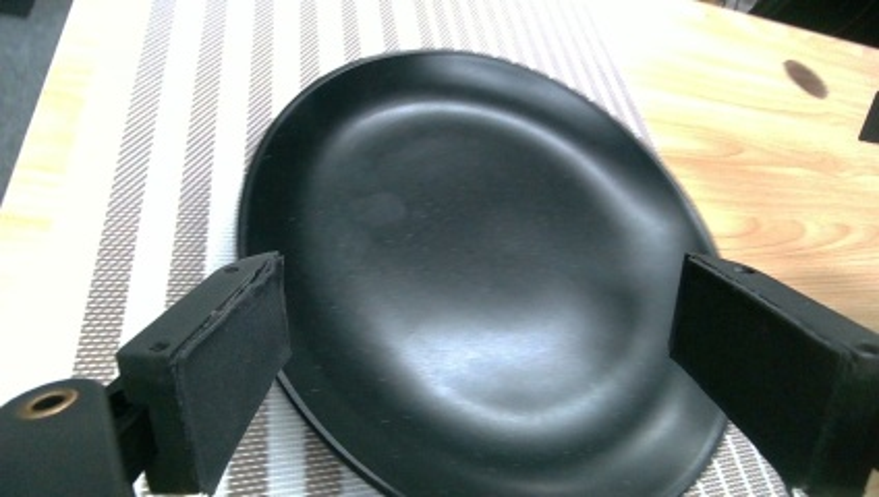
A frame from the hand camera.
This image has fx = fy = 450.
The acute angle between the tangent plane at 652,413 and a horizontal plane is 37°.
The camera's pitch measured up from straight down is 34°.
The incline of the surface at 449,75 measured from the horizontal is 47°.
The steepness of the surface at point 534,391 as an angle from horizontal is 1°.
